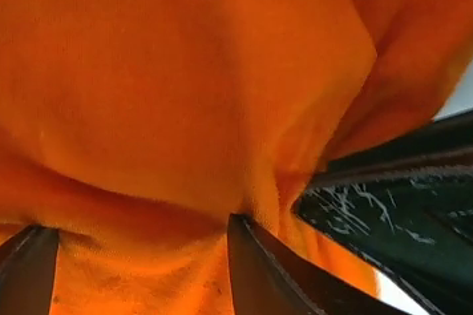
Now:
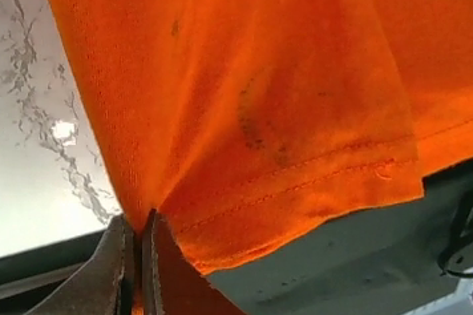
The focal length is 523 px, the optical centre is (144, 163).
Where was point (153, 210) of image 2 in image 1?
moved
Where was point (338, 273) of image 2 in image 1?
out of view
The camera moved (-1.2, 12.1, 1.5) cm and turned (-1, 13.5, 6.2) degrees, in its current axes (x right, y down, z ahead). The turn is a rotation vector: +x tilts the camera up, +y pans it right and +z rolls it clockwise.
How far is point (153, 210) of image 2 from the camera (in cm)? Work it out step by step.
In image 1: it moved, so can't triangulate
Depth by eye ≈ 14.0 cm
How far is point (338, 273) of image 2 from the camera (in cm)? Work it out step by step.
In image 1: out of view, so can't triangulate
Depth by eye ≈ 31.5 cm
